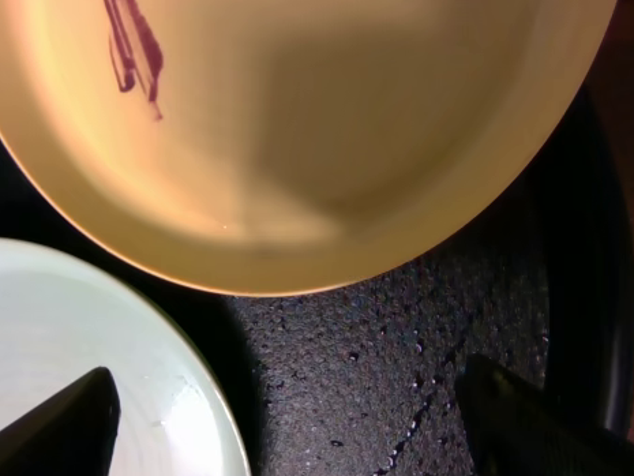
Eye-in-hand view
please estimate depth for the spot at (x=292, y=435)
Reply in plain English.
Estimated at 0.163m.
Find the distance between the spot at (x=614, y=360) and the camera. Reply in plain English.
It's about 0.142m away.
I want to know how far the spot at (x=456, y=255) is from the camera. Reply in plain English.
The depth is 0.152m.
